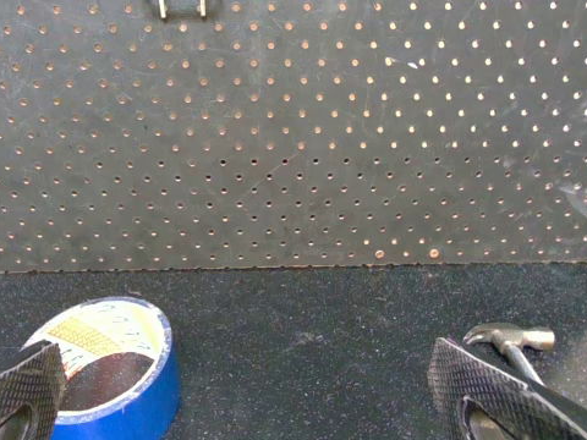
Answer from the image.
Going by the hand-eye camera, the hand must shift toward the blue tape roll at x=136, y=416 down.
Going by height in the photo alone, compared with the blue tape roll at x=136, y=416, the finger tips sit higher.
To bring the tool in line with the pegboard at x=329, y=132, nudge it right.
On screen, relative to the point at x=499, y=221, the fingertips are lower.
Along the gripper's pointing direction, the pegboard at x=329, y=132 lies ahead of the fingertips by 10 inches.
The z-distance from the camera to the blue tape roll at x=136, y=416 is 8 inches.
